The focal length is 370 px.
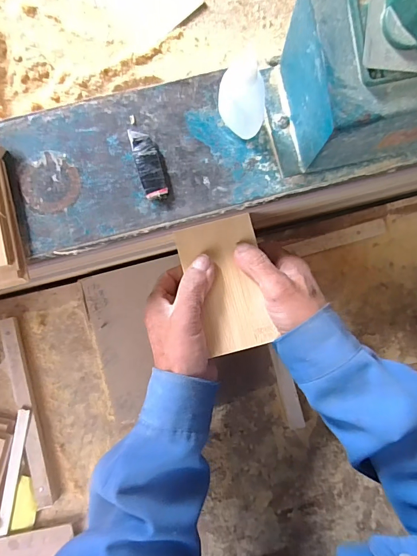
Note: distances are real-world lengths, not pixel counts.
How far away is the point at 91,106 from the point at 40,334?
28.4cm

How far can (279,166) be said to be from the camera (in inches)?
13.02

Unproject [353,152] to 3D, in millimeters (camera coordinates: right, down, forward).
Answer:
(118, -103, 302)

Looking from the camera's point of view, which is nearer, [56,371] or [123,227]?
[123,227]

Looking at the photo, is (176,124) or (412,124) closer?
(412,124)

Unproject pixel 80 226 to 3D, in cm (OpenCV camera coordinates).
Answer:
(-11.4, -4.6, 33.0)

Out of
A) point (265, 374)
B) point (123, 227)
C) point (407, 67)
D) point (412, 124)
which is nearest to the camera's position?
point (407, 67)

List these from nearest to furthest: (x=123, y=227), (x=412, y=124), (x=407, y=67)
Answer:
(x=407, y=67) → (x=412, y=124) → (x=123, y=227)

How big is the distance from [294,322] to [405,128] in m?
0.174

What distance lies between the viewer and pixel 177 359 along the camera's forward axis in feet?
1.096

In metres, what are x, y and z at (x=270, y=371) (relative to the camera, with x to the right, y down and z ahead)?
(0.075, 0.114, 0.454)

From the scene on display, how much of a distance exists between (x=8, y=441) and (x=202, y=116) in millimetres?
431

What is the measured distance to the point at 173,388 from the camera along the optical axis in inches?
13.11

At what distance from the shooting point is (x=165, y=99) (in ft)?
1.104

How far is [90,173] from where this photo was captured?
33.4cm

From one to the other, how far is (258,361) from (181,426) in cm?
15.5

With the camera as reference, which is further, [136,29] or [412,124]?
[136,29]

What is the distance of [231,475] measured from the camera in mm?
461

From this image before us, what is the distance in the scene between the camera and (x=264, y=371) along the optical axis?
45.5cm

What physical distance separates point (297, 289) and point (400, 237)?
233mm

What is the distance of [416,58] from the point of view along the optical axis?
0.237 m

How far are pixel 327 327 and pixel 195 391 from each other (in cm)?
13.1

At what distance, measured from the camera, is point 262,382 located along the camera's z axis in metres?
0.460
